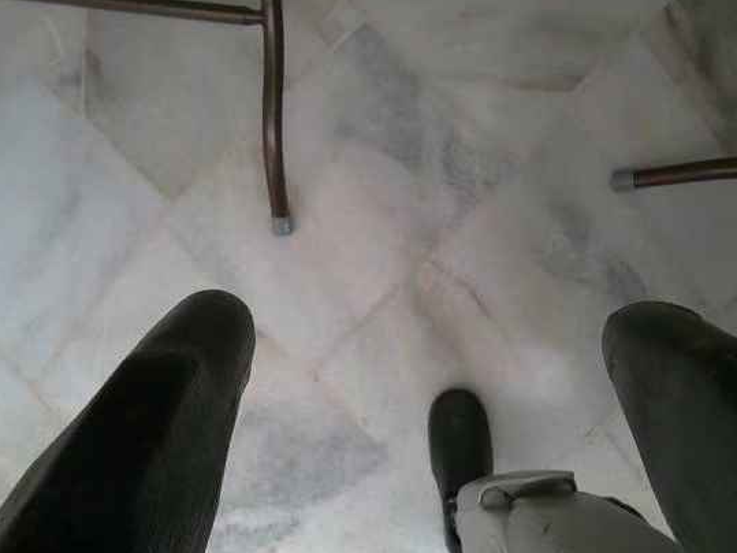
What's nearer the camera in this picture, point <703, 344> or the pale tiled floor near <402, 144>?
Answer: Point <703, 344>.
Is point <245, 125> less than 100 cm out from the lens?
Answer: Yes.
What is the direct line distance between the pale tiled floor near <402, 144> and point <245, 125>? A rough figure will do.
Answer: Approx. 19 cm.
what depth is point <706, 29> at
A rough figure will do.
Answer: Approx. 65 cm.
